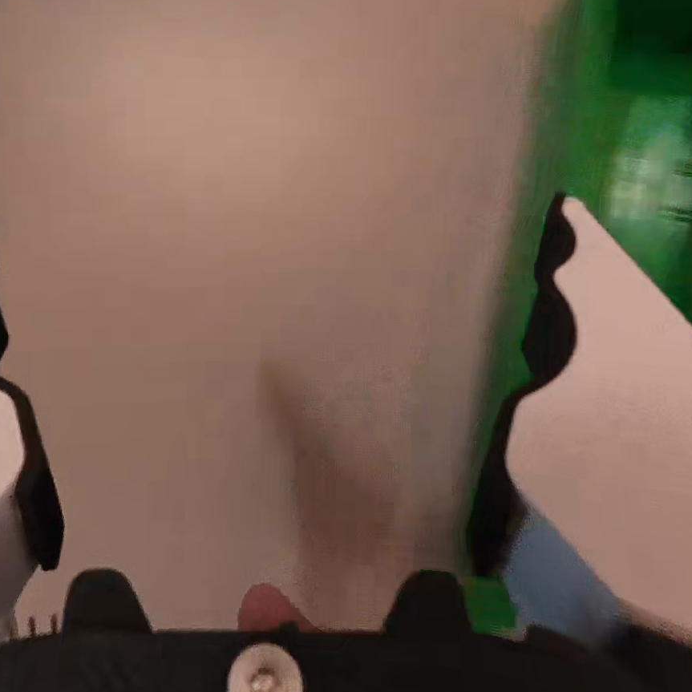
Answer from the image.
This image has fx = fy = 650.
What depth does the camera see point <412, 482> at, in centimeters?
34.9 cm
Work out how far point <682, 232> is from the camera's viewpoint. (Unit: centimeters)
33.7 cm
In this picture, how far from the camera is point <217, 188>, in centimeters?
32.6 cm
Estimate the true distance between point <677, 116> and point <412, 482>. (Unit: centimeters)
22.6 cm
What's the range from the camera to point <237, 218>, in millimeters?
329 mm
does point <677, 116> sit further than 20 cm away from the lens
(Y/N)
Y
